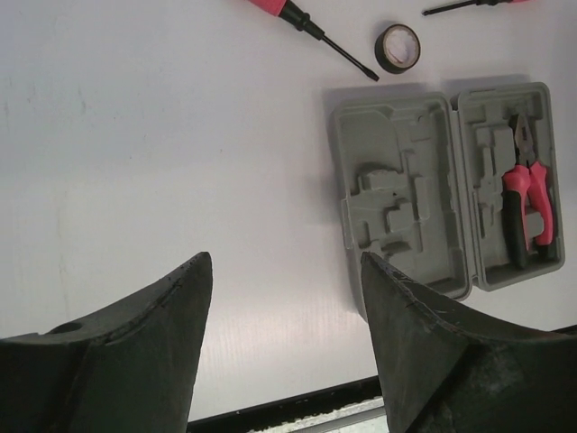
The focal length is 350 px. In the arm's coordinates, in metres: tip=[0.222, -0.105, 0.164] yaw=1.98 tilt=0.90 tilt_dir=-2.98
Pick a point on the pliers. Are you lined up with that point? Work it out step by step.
Pliers: at (526, 180)
Going straight down, the gripper lands at: (234, 236)
Offset right in the image ≈ 0.294 m
Offset up in the image ≈ 0.049 m
Image right, in the arm's axes = (cos(yaw), sin(yaw)) = (cos(1.98), sin(1.98)) = (-0.398, 0.917)
Image up, in the arm's axes = (-sin(yaw), cos(yaw)) = (-0.917, -0.398)
Move = offset right * image right + offset up * image up = 0.294 * (-0.398, 0.917) + 0.049 * (-0.917, -0.398) = (-0.162, 0.250) m
New position = tip + move = (0.222, -0.105) + (-0.162, 0.250) = (0.060, 0.145) m
Distance to move = sqrt((-0.162)^2 + 0.250^2) = 0.298 m
Lined up (within 0.02 m)? 0.298 >= 0.02, so no
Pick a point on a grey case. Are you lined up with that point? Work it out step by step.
Grey case: at (421, 161)
Going straight down, the gripper lands at: (234, 236)
Offset right in the image ≈ 0.182 m
Offset up in the image ≈ 0.067 m
Image right, in the arm's axes = (cos(yaw), sin(yaw)) = (cos(1.98), sin(1.98)) = (-0.398, 0.917)
Image up, in the arm's axes = (-sin(yaw), cos(yaw)) = (-0.917, -0.398)
Move = offset right * image right + offset up * image up = 0.182 * (-0.398, 0.917) + 0.067 * (-0.917, -0.398) = (-0.134, 0.140) m
New position = tip + move = (0.222, -0.105) + (-0.134, 0.140) = (0.088, 0.035) m
Distance to move = sqrt((-0.134)^2 + 0.140^2) = 0.194 m
Lined up (within 0.02 m)? 0.194 >= 0.02, so no
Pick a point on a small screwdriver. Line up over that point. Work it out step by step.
Small screwdriver: at (301, 18)
Going straight down, the gripper lands at: (234, 236)
Offset right in the image ≈ 0.055 m
Offset up in the image ≈ 0.183 m
Image right, in the arm's axes = (cos(yaw), sin(yaw)) = (cos(1.98), sin(1.98)) = (-0.398, 0.917)
Image up, in the arm's axes = (-sin(yaw), cos(yaw)) = (-0.917, -0.398)
Move = offset right * image right + offset up * image up = 0.055 * (-0.398, 0.917) + 0.183 * (-0.917, -0.398) = (-0.190, -0.022) m
New position = tip + move = (0.222, -0.105) + (-0.190, -0.022) = (0.032, -0.127) m
Distance to move = sqrt((-0.190)^2 + (-0.022)^2) = 0.191 m
Lined up already (within 0.02 m)? 0.191 >= 0.02, so no
